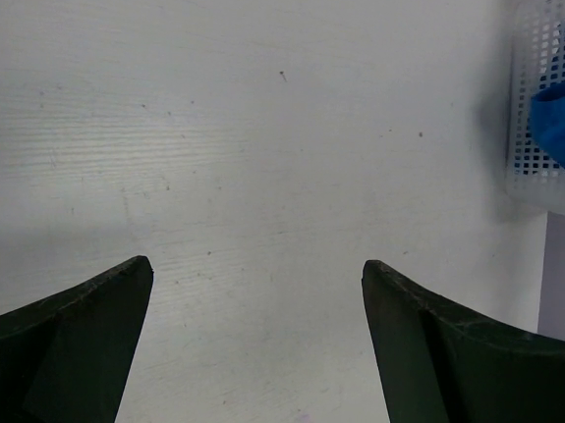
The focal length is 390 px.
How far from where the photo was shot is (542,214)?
2.289ft

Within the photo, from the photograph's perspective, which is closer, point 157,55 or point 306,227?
point 157,55

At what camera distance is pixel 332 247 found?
1.296 ft

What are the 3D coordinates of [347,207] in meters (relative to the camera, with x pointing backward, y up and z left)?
(-0.402, 0.004, -0.067)

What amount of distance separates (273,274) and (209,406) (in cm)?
12.8

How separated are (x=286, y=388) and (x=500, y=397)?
0.350 metres

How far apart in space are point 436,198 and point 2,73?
1.506ft

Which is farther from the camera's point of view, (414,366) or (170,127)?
(170,127)

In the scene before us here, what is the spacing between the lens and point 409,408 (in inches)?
3.90

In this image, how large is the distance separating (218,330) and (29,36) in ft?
0.815

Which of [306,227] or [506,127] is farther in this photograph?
[506,127]

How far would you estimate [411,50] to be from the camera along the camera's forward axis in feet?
1.441

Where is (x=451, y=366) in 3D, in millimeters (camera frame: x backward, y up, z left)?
(-77, -31, -34)

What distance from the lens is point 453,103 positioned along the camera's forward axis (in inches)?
19.62

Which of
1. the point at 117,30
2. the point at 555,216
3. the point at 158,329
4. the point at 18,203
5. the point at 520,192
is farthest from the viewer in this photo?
the point at 555,216

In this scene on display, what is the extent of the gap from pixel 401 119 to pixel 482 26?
20.8cm

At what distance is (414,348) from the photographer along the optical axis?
97mm

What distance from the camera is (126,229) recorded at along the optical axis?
27.2 centimetres

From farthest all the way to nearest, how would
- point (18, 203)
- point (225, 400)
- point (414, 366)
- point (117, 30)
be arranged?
point (225, 400), point (117, 30), point (18, 203), point (414, 366)

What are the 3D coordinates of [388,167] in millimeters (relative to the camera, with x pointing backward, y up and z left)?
(-435, 49, -118)

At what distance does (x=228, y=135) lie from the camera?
1.029 ft

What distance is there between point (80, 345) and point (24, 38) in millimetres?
217

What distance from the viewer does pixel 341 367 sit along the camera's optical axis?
422 mm
